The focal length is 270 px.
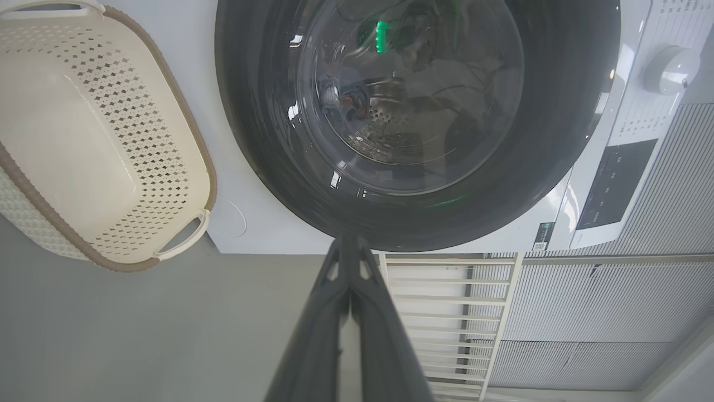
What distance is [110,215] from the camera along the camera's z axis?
1.277 feet

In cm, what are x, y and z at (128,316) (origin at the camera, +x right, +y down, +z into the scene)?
(-35.4, 18.6, 39.9)

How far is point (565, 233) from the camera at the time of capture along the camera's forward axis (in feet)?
1.431

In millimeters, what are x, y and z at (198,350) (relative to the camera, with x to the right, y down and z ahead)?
(-321, 315, 532)

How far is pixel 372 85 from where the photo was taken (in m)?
0.382

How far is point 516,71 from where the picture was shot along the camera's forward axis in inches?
12.71

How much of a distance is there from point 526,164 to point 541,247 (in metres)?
0.192

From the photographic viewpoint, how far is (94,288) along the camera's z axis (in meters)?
0.356

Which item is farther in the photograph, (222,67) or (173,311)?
(173,311)

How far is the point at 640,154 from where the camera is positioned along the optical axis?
355mm

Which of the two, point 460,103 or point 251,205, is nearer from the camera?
point 460,103

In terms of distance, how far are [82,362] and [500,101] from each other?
2.117 feet

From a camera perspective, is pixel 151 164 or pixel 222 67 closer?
pixel 222 67

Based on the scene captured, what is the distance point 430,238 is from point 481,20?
292 millimetres

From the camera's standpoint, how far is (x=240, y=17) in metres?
0.289

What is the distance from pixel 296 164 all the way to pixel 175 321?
38.4 centimetres

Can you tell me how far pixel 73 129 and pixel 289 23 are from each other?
330 millimetres

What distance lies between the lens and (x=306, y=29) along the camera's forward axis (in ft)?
1.068

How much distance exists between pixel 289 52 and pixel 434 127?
0.717 feet

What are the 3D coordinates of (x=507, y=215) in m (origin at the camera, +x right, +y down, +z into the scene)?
(0.211, 0.029, 0.379)

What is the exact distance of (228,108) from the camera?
0.349 meters
